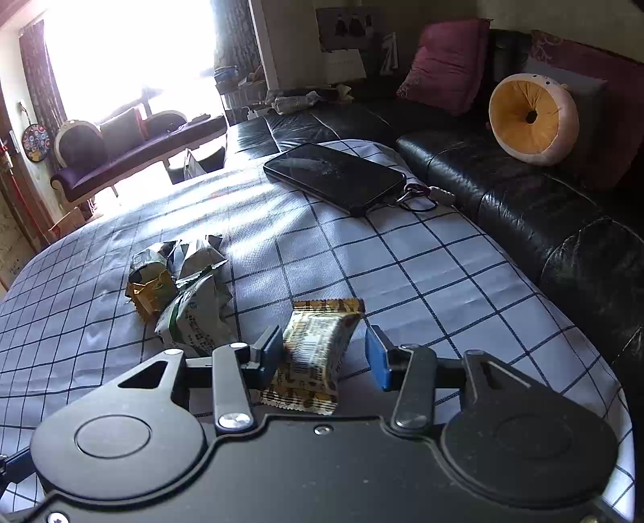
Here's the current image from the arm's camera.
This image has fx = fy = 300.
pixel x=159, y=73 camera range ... 201 cm
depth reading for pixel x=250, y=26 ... 176 cm
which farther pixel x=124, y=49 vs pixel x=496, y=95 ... pixel x=124, y=49
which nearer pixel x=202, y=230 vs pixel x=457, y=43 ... pixel x=202, y=230
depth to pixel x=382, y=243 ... 23 cm
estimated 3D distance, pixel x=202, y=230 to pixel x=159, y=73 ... 277 cm
